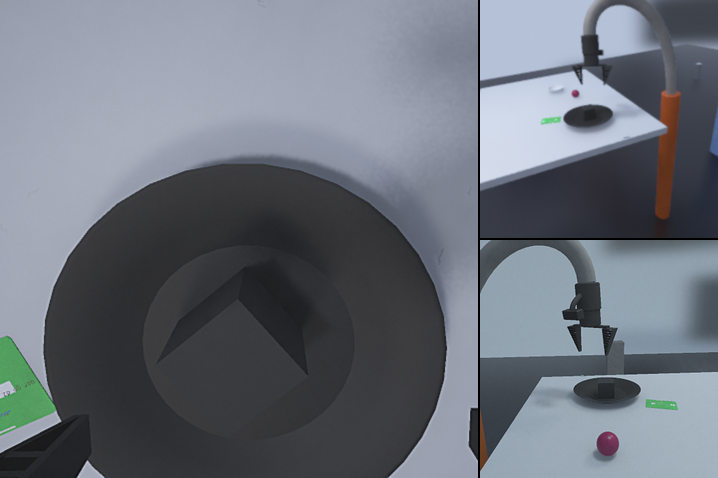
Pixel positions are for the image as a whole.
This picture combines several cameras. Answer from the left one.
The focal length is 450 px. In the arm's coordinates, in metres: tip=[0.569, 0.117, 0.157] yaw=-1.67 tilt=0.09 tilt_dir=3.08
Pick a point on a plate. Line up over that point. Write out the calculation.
Plate: at (306, 269)
Spot straight below the gripper: (278, 268)
Error right in the picture ≈ 0.015 m
Error up in the picture ≈ -0.001 m
Picture right, in the arm's axes = (cos(yaw), sin(yaw)) = (cos(-1.67), sin(-1.67)) = (-0.099, -0.995)
Picture up, in the arm's axes = (-sin(yaw), cos(yaw)) = (0.995, -0.099)
Move = error right · picture right + error up · picture up = 0.015 · (-0.099, -0.995) + (-0.001) · (0.995, -0.099) = (-0.002, -0.015) m
Goal = tip + move = (0.569, 0.117) + (-0.002, -0.015) = (0.567, 0.102) m
Distance to move = √((-0.002)² + (-0.015)²) = 0.015 m
Already lined up (within 0.02 m)? 0.015 < 0.02, so yes
